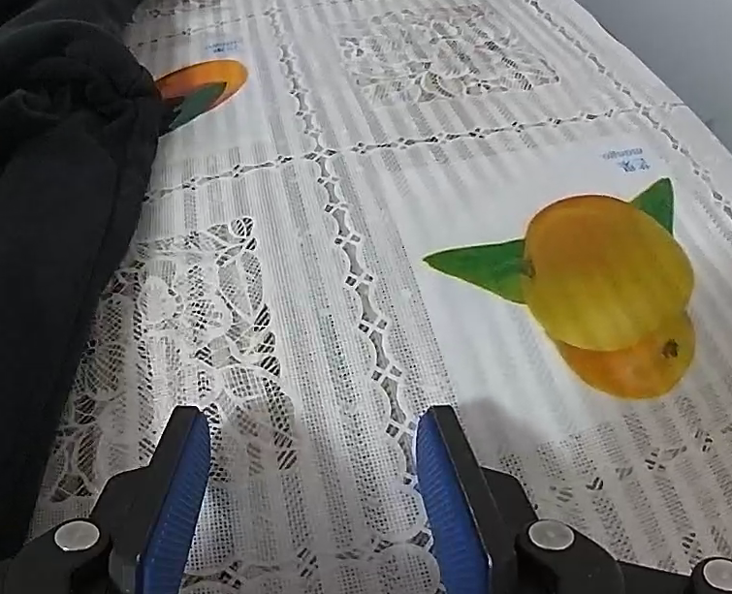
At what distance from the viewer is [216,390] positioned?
13.6 cm

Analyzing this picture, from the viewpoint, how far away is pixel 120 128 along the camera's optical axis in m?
0.18

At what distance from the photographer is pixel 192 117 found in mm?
200

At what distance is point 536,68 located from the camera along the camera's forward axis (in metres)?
0.21

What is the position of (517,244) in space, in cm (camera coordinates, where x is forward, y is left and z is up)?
(15.6, -4.0, 1.4)

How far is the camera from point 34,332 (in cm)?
12.3

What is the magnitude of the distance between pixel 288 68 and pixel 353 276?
0.11 m

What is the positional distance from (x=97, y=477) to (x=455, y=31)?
0.678 feet

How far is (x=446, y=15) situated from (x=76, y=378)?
7.97 inches

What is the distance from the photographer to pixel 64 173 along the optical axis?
0.16 m

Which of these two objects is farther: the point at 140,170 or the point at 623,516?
the point at 140,170

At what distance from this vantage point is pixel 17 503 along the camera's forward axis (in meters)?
0.11

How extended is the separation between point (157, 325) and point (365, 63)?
0.422ft

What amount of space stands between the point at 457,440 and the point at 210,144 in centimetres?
13.4

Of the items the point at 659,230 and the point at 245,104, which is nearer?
the point at 659,230

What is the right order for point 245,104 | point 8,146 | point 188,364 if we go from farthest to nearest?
point 245,104 > point 8,146 > point 188,364

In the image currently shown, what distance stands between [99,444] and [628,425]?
120mm

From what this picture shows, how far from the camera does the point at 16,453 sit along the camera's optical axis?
0.363ft

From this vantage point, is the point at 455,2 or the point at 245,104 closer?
the point at 245,104

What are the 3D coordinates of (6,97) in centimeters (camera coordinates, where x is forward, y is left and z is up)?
(17.5, 12.5, 7.0)

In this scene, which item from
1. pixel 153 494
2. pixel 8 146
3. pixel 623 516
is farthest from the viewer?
pixel 8 146

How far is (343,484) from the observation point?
0.12 m

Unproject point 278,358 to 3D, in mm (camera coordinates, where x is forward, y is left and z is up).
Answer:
(140, 20, -14)
